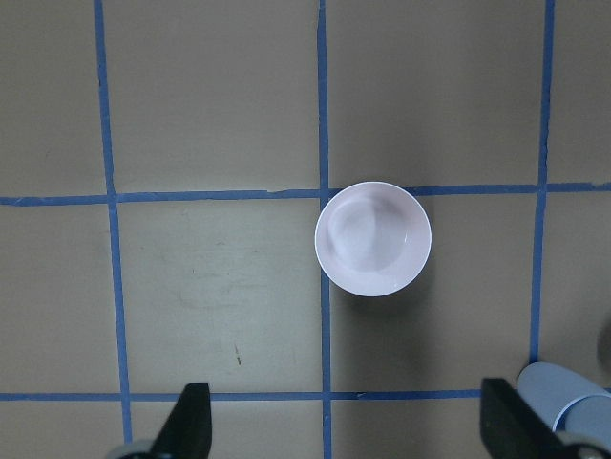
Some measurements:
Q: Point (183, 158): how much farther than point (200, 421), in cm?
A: approximately 36.0 cm
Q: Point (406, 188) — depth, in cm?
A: approximately 49.1 cm
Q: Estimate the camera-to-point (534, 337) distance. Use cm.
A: approximately 50.8 cm
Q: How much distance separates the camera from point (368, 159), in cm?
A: approximately 48.8 cm
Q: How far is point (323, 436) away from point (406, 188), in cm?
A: approximately 30.8 cm
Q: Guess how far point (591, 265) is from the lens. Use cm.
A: approximately 49.6 cm
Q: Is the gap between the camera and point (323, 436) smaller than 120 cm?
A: yep
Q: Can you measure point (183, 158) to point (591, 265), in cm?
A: approximately 47.2 cm
